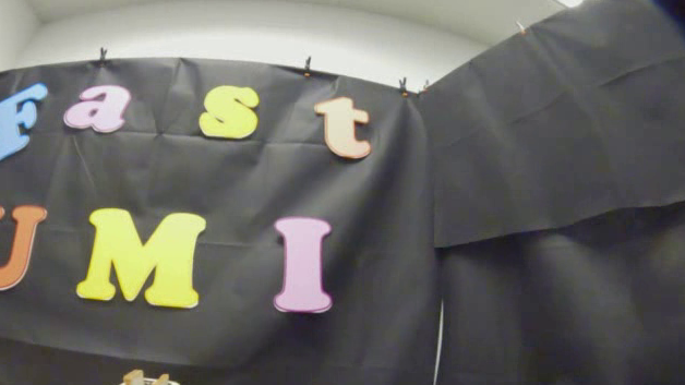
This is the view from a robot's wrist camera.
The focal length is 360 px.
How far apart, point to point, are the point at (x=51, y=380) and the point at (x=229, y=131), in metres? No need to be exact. approximately 1.05 m
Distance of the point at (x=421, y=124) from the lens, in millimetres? approximately 1361 mm
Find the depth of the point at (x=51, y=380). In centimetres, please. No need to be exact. approximately 59 cm
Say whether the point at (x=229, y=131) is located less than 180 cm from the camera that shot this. yes
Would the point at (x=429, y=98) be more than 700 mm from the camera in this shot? yes
